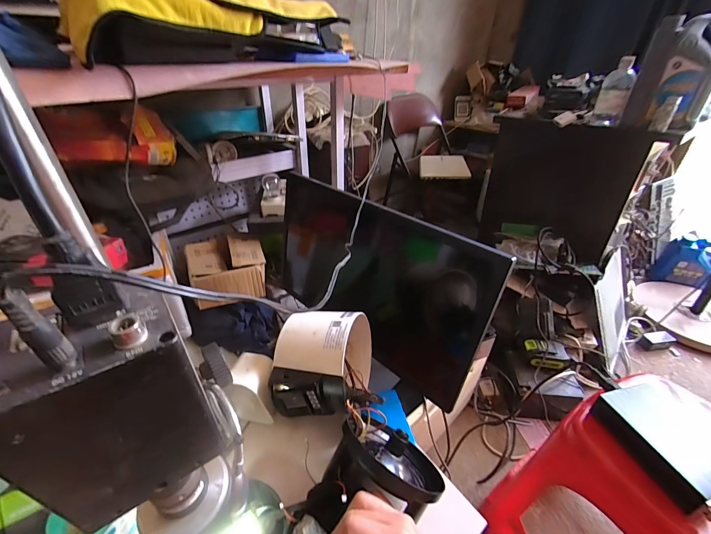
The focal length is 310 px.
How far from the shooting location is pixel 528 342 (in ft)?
3.14

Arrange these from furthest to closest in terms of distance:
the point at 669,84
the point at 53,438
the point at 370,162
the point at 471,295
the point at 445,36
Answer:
the point at 445,36
the point at 370,162
the point at 669,84
the point at 471,295
the point at 53,438

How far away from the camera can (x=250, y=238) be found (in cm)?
101.5

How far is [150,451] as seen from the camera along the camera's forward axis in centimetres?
14.3

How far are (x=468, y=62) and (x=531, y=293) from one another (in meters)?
1.66

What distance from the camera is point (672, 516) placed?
404 millimetres

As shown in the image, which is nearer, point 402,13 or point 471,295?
point 471,295

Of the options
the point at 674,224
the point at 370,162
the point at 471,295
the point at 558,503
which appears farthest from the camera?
the point at 674,224

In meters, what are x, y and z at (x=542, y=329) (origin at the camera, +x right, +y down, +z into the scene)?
(0.552, 0.184, 0.931)

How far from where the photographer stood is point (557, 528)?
2.413 ft

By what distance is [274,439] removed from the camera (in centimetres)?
46.1

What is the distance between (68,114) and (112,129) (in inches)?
3.26

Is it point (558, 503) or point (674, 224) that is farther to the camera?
point (674, 224)

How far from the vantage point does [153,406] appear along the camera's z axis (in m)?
0.13

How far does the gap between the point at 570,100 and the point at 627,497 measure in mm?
1142

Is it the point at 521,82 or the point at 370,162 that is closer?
the point at 370,162

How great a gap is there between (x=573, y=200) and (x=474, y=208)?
825 millimetres

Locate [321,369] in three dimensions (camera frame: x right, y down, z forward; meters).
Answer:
(-0.044, 0.132, 0.407)

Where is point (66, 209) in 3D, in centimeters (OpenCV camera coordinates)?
(-18.9, -3.8, 20.6)

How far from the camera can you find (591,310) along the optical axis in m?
1.00

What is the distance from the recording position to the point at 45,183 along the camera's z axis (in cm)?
19.4

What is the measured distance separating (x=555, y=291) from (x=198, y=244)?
1149 mm

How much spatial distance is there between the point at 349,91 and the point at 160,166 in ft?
1.89
